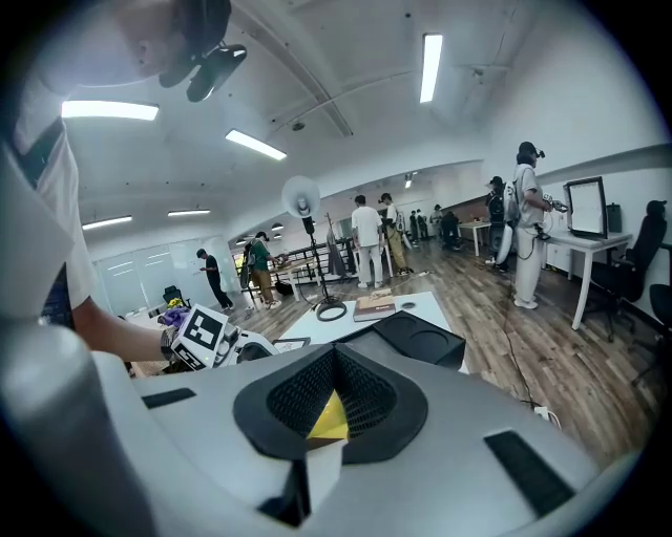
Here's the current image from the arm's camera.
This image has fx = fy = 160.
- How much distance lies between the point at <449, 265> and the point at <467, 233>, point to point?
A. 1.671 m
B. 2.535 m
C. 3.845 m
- B
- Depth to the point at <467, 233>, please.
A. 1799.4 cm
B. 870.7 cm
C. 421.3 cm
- C
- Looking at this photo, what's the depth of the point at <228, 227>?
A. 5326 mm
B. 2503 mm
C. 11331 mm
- A
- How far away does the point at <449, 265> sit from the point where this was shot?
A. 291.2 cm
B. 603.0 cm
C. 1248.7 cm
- A
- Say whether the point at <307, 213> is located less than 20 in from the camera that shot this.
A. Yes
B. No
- B
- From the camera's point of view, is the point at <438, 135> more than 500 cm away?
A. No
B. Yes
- A
